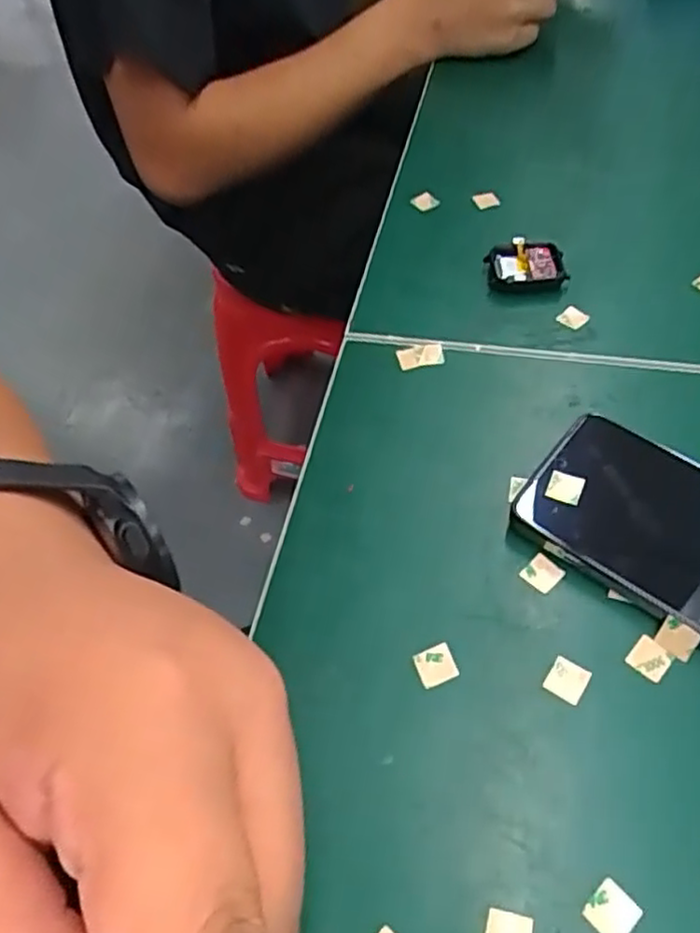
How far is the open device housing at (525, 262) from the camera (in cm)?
43.1
